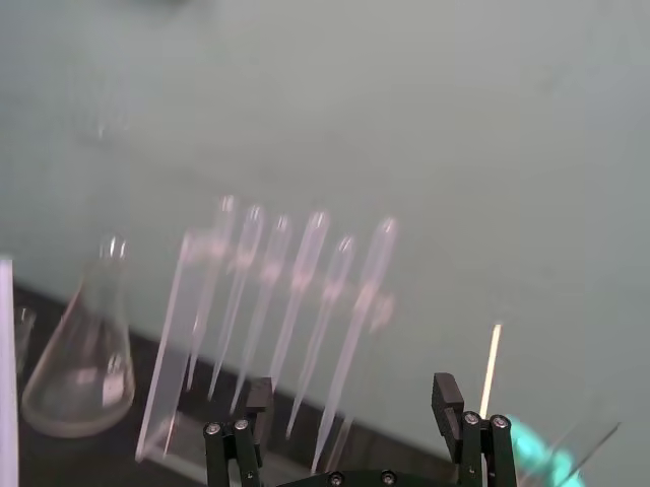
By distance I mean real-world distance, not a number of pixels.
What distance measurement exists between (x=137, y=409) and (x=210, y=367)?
0.335 feet

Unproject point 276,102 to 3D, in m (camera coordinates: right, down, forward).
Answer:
(-0.090, -0.253, 0.685)

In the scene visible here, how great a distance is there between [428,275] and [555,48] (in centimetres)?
38.5

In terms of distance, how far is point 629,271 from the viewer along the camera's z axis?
0.594 m

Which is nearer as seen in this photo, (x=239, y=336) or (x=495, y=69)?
(x=495, y=69)

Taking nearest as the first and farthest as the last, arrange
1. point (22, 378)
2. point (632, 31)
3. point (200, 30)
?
point (22, 378), point (632, 31), point (200, 30)

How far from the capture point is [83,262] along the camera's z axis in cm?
83.7

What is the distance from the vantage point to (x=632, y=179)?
576 millimetres

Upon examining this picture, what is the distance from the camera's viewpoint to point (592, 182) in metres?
0.588

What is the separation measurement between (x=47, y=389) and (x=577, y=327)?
689 mm

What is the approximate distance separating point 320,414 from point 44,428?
0.252 metres

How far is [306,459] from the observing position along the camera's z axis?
369mm

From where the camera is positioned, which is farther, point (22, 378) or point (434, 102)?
point (434, 102)

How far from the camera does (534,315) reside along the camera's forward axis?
2.094 ft

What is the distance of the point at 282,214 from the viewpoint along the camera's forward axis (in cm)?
71.6

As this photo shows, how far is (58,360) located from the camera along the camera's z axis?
0.317 m

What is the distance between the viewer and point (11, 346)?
19.0 centimetres

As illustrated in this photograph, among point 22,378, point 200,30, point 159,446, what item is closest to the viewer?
point 159,446

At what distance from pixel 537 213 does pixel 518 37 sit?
0.263 meters

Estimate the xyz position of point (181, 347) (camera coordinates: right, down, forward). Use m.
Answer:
(-0.121, 0.080, 0.326)

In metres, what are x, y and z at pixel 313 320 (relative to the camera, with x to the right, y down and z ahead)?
(-0.027, 0.121, 0.690)

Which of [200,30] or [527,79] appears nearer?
[527,79]

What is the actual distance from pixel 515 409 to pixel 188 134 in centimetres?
75.1
